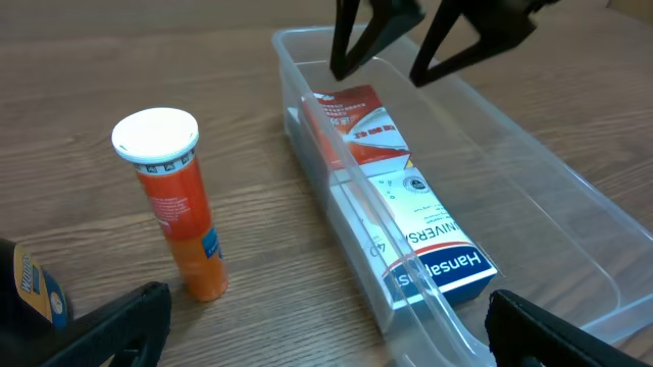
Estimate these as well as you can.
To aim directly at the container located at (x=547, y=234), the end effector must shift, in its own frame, down.
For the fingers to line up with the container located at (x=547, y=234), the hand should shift 7.7 inches to the right.
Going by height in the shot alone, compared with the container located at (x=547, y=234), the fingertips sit lower.
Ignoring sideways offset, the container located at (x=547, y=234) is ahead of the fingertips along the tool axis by 6.8 inches.
